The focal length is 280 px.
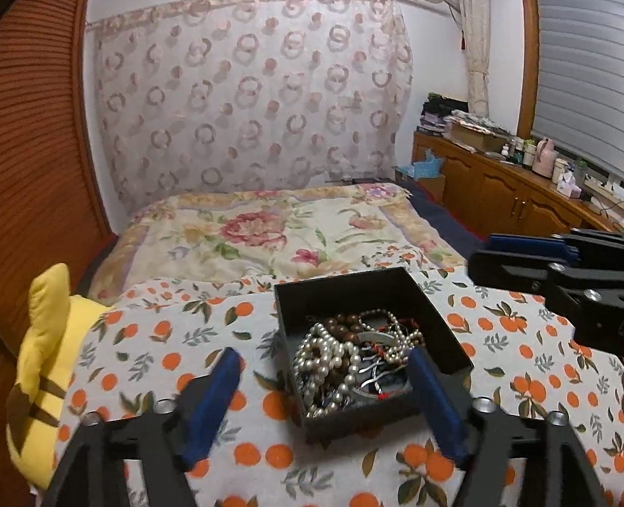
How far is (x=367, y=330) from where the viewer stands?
264 millimetres

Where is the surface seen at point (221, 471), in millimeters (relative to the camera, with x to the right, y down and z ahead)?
(-70, 157, 150)

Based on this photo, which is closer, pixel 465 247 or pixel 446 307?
pixel 446 307

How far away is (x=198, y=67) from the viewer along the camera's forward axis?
145.6 cm

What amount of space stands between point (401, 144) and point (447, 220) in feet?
4.067

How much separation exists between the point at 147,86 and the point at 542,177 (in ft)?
8.477

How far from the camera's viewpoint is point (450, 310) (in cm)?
29.4

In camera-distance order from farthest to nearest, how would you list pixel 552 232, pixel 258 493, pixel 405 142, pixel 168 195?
pixel 405 142 → pixel 168 195 → pixel 552 232 → pixel 258 493

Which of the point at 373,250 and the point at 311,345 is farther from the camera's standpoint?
the point at 373,250

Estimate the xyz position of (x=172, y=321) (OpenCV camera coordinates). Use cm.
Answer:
(-15.7, 7.3, 27.7)

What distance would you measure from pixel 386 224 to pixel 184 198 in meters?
0.933

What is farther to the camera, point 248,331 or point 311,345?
point 248,331

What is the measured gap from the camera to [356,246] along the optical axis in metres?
0.944

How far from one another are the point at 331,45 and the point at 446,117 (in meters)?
0.975

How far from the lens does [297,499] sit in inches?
5.30

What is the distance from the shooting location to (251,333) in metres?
0.269

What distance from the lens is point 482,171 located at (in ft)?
4.711

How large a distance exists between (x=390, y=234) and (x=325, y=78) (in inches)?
54.42

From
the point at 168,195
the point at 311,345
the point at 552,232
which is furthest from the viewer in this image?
the point at 168,195

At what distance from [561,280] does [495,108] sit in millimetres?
2256

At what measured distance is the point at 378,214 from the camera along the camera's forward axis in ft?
3.812

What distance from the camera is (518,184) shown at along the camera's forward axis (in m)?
1.183

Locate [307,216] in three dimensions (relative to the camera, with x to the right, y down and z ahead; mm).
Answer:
(-19, -152, 1145)
